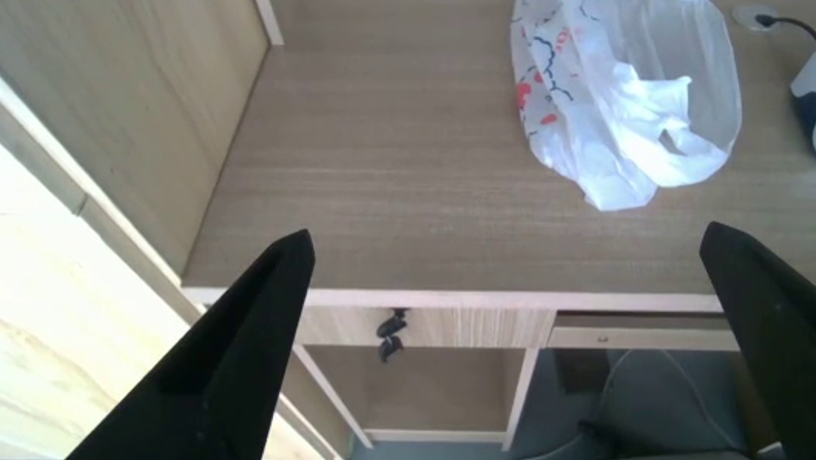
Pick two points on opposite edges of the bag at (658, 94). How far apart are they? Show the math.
Physical size: about 20.7 cm
Edges: (517, 94), (739, 94)
Size in pixels = 739 - 517 = 222 px
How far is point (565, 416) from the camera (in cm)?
103.6
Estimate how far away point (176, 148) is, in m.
0.397
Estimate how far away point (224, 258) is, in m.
0.420
